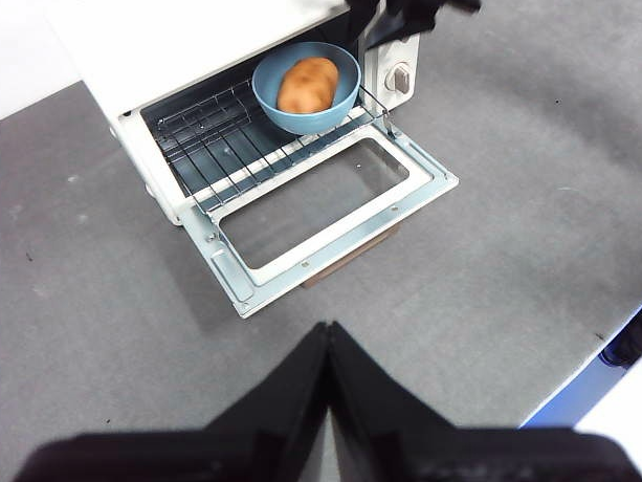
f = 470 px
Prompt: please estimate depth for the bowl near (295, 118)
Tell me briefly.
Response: The camera is 51.0 centimeters from the bowl near (295, 118).

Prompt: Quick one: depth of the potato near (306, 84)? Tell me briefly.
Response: 52.1 centimeters, roughly.

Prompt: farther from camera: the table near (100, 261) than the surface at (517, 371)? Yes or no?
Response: yes

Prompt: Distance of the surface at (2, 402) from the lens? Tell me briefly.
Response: It's 49.3 centimeters away.

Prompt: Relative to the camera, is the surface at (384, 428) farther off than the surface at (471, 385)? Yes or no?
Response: no

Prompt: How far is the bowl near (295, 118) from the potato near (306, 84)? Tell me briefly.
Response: It's about 4.3 centimeters.

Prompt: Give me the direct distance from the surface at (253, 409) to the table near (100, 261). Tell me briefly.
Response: roughly 55.2 centimeters

